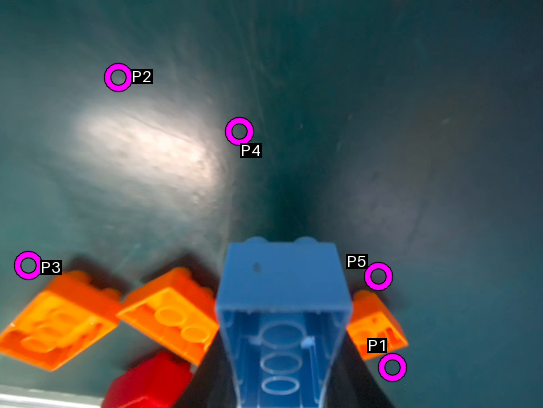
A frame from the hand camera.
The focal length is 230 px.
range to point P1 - 6.5 inches
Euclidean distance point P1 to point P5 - 3.7 inches
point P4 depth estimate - 3.0 inches
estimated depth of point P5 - 4.5 inches
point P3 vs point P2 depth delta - 1.6 inches
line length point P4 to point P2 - 1.5 inches
